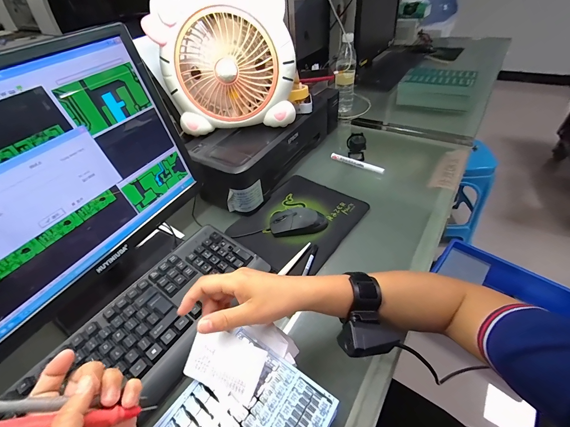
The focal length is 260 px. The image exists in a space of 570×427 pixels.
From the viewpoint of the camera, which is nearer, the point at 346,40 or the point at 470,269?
the point at 346,40

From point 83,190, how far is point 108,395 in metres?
0.279

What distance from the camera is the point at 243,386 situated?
0.919 ft

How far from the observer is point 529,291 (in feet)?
3.388

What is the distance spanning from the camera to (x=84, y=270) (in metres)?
0.393

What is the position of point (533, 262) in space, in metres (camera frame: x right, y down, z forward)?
(1.333, 0.266, 1.463)

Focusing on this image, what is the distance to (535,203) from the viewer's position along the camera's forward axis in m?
1.376

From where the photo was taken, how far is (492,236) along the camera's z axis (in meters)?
1.482

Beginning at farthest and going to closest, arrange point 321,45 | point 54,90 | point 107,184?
point 321,45 > point 107,184 > point 54,90

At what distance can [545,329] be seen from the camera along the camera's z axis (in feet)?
0.836

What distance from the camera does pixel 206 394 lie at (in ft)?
0.932

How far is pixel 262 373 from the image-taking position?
0.961 ft

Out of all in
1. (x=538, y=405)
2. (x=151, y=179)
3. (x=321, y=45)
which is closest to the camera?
(x=538, y=405)

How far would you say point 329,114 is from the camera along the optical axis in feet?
2.508

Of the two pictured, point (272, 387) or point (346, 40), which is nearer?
point (272, 387)

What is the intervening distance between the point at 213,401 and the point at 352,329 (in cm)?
16.8

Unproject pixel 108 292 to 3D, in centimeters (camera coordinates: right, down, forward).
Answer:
(-35.2, 15.8, 51.8)

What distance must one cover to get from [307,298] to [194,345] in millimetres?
140

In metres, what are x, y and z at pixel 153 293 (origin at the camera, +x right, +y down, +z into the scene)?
(-0.208, 0.126, 0.411)

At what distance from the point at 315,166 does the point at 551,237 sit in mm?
1347

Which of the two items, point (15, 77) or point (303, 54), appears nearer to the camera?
point (15, 77)

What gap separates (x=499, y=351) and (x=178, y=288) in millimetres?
414

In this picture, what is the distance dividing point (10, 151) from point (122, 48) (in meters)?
0.208
